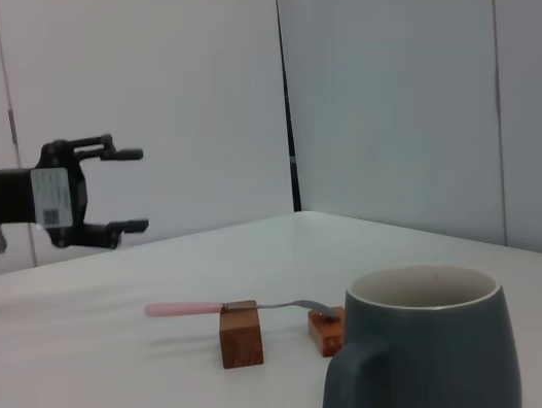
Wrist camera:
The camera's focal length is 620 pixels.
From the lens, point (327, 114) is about 95.1 centimetres away.
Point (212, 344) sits 50.9 centimetres from the camera.
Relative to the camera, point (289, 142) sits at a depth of 103.8 centimetres.
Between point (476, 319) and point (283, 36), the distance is 78.7 centimetres.
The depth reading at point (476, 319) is 28.9 centimetres.
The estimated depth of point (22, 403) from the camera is 43.9 centimetres.
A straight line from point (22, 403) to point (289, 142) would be 67.6 centimetres long.
